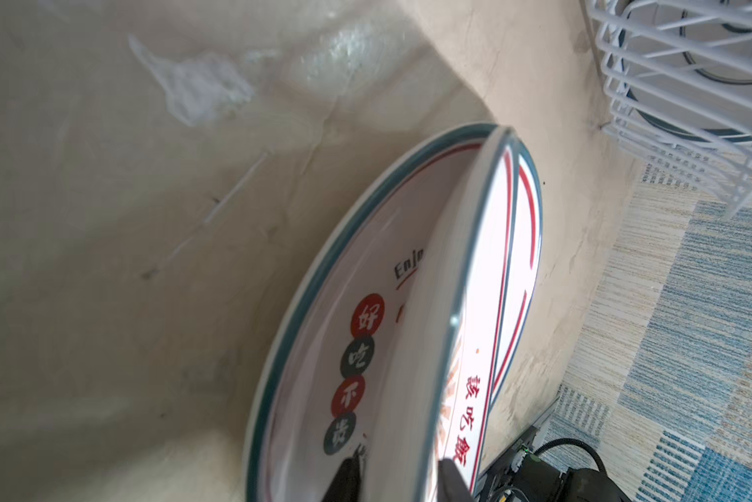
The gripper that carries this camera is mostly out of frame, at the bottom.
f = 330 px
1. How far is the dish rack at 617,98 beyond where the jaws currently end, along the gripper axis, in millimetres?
approximately 229 mm
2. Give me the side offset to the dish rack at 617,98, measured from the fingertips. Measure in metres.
0.166 m right
